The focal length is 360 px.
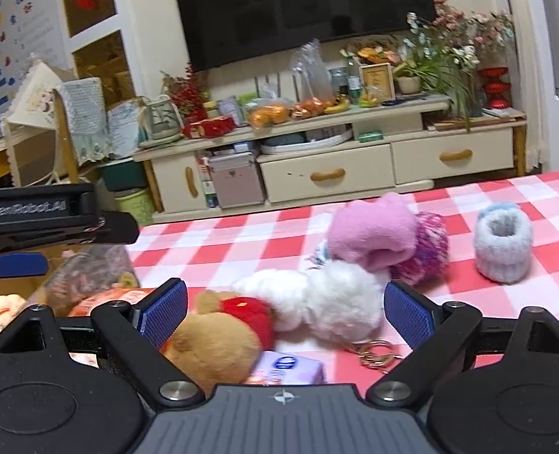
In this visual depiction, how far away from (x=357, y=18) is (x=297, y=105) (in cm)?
49.8

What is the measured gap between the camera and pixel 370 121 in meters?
1.373

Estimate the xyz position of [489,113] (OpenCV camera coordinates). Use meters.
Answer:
(0.890, -0.462, 1.299)

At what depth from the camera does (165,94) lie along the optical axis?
1681mm

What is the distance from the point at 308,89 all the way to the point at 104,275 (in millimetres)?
1267

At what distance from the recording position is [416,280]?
0.314 meters

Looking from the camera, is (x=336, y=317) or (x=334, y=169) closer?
(x=336, y=317)

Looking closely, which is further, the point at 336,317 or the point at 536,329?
the point at 336,317

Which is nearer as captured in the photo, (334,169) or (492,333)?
(492,333)

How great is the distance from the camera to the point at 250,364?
9.95 inches

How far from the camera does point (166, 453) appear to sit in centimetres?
4.4

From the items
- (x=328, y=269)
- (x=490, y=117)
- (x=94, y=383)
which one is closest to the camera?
(x=94, y=383)

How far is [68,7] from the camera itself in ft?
5.234

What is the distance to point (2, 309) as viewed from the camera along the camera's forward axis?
1.058 feet

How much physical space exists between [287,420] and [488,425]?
3.2 cm

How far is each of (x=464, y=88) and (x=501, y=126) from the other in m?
0.220

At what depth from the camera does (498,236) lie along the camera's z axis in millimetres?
319

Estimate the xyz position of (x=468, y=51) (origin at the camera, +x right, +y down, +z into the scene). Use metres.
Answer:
(0.770, -0.695, 1.204)

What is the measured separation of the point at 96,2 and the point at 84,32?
0.622ft

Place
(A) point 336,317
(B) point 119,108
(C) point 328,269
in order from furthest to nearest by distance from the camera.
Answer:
(B) point 119,108 > (C) point 328,269 > (A) point 336,317

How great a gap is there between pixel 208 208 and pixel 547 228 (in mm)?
1456

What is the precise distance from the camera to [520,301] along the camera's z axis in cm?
26.8

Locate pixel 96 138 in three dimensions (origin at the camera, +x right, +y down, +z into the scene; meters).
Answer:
(-0.935, -0.432, 1.645)
